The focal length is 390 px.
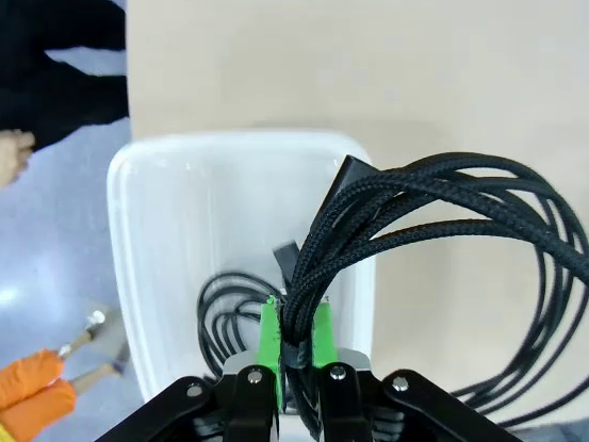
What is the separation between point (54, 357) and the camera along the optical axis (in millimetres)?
1308

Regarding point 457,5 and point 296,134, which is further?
point 457,5

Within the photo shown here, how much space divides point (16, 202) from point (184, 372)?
168.2 centimetres

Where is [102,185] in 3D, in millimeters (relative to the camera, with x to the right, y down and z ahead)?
(-769, -144, 1418)

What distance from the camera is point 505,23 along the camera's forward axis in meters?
0.30

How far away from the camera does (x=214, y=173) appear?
1.250 ft

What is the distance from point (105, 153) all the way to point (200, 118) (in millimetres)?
1205

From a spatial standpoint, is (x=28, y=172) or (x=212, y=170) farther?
(x=28, y=172)

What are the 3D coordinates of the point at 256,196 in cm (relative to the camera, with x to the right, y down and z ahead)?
(-3.8, -2.4, 38.3)

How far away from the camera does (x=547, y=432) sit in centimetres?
122.2

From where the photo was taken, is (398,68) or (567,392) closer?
(398,68)

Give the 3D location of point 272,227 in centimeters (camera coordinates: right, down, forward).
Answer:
(-2.3, 0.6, 38.9)

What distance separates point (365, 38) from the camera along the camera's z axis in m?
0.33

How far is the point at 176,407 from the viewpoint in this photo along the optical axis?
9.0 centimetres

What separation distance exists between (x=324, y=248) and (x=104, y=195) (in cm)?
151.0

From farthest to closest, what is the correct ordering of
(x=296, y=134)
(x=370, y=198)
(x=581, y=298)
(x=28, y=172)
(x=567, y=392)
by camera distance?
(x=28, y=172)
(x=567, y=392)
(x=581, y=298)
(x=296, y=134)
(x=370, y=198)

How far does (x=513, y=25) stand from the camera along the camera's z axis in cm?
30.3

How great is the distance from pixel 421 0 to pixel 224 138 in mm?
234

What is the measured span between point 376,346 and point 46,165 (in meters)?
1.62

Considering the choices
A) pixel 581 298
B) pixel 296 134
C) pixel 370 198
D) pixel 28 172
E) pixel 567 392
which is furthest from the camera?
pixel 28 172

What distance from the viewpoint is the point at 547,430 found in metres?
1.23

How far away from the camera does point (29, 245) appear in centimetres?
157.4

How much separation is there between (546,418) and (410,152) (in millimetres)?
415
